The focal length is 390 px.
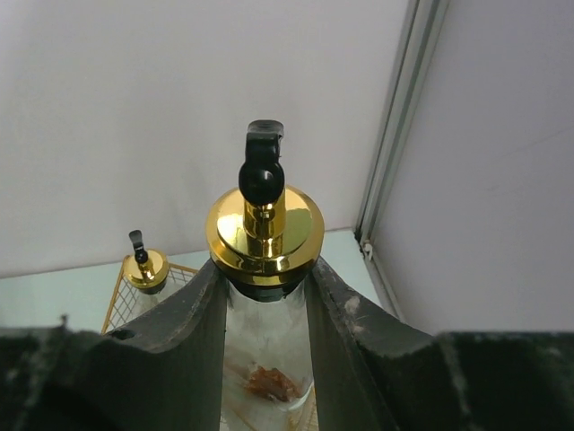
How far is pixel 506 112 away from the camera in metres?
0.366

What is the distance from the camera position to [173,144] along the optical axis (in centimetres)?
51.8

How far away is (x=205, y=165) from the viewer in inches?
21.98

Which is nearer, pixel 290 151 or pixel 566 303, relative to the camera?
pixel 566 303

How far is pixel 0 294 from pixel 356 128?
633 millimetres

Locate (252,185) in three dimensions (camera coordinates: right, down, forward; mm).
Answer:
(-8, -7, 89)

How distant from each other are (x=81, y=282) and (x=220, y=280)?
0.626m

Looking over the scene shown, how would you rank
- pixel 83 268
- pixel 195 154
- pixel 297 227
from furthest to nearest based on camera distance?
pixel 83 268
pixel 195 154
pixel 297 227

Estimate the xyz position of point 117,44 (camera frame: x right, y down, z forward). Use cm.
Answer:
(-18.4, -18.6, 40.9)

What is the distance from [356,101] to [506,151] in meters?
0.218

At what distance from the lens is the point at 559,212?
1.071 feet

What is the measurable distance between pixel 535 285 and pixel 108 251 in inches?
23.86

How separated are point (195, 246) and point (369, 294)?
31.3cm

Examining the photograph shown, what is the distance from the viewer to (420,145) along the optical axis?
525 millimetres

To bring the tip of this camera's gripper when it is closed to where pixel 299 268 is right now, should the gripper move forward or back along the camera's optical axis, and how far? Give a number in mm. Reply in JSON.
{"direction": "back", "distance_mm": 45}

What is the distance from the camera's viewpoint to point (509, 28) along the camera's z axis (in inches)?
13.63

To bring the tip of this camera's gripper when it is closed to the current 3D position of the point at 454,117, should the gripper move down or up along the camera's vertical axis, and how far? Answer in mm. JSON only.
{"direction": "up", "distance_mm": 129}

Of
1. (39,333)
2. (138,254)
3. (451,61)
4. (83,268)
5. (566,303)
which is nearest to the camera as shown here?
(39,333)

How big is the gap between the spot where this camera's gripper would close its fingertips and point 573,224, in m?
0.289

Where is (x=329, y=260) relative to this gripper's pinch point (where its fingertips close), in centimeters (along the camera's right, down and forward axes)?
(8.1, 6.1, 52.8)

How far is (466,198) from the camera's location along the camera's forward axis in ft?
1.462

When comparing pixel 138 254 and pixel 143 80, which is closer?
pixel 138 254

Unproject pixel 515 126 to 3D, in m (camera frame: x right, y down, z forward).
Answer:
(0.207, -0.081, 0.359)

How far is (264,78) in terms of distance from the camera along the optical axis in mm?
479

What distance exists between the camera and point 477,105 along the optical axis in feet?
1.325

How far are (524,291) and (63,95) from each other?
0.537m
